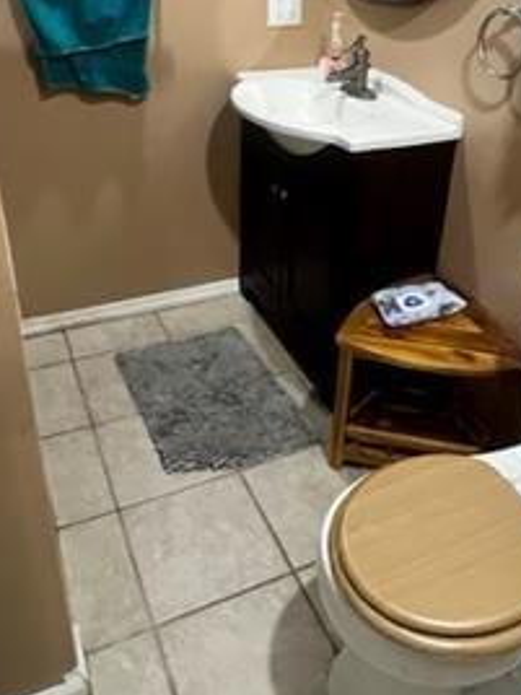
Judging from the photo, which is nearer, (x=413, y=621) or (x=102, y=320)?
(x=413, y=621)

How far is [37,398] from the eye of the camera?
2196 mm

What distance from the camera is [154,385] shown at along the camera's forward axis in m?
2.25

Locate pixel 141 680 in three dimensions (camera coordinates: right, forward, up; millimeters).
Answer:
(-240, 1513, -644)

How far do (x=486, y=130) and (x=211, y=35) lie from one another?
101cm

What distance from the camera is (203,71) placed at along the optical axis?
2.18 metres

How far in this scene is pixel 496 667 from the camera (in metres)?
1.16

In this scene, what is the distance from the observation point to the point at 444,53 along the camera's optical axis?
5.71 ft

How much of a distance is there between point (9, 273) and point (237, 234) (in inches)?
68.4

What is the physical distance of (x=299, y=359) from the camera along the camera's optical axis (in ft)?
7.38

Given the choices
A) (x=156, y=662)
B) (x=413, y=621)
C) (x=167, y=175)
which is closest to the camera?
(x=413, y=621)

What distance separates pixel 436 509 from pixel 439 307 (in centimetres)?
62

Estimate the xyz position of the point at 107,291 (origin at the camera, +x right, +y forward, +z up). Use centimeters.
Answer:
(-57, 251, 23)

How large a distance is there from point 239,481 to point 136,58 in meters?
1.32

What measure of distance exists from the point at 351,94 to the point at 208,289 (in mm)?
998

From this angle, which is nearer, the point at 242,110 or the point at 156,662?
the point at 156,662

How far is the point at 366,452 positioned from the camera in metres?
1.94

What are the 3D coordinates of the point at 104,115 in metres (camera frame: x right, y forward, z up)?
(-0.52, 2.15, 0.79)

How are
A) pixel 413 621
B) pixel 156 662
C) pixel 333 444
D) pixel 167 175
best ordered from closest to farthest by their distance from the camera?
pixel 413 621 → pixel 156 662 → pixel 333 444 → pixel 167 175

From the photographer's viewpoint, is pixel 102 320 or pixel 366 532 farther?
pixel 102 320

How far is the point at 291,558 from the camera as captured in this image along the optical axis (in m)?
1.74

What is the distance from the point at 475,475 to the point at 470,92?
98cm

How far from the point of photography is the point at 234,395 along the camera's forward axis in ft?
7.24
